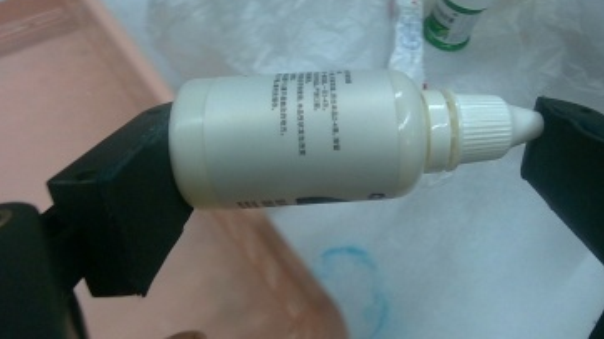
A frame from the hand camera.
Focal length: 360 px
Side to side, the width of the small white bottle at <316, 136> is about 1.0 inches.
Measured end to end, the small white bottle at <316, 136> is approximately 3.0 inches.
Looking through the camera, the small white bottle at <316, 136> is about 2.6 inches away.
